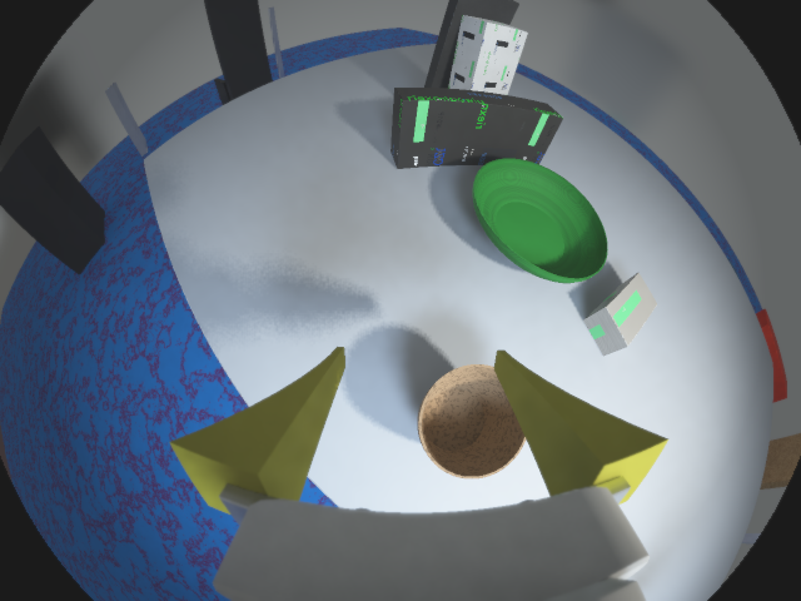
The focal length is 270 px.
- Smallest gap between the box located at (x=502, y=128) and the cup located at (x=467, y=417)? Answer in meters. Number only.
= 0.264
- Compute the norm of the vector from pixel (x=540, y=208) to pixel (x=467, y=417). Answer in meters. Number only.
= 0.275
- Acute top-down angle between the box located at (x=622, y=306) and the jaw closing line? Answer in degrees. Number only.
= 30
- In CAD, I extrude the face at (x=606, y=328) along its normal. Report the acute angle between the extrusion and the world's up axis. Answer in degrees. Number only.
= 90
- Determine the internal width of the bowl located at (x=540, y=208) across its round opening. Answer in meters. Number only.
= 0.173
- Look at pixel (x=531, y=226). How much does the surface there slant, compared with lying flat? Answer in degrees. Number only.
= 0
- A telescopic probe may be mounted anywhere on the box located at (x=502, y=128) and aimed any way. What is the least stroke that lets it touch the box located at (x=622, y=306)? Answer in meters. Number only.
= 0.226
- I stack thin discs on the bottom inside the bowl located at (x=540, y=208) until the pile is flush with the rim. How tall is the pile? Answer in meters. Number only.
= 0.042
